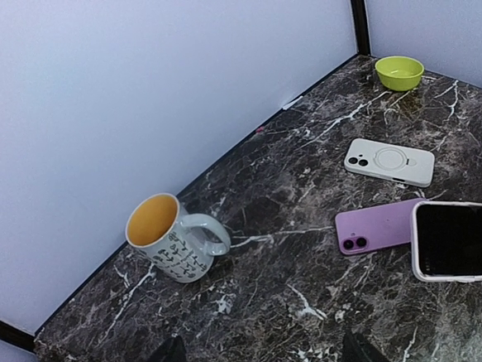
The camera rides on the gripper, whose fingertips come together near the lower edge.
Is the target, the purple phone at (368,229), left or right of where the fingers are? Right
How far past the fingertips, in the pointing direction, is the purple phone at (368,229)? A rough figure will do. Approximately 26 centimetres
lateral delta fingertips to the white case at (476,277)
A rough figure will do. Right 19 centimetres
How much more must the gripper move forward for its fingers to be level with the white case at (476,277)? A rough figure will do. Approximately 9 centimetres
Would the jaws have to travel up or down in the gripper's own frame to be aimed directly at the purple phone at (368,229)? Down
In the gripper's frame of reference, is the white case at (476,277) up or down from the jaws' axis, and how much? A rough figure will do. Down 6 centimetres
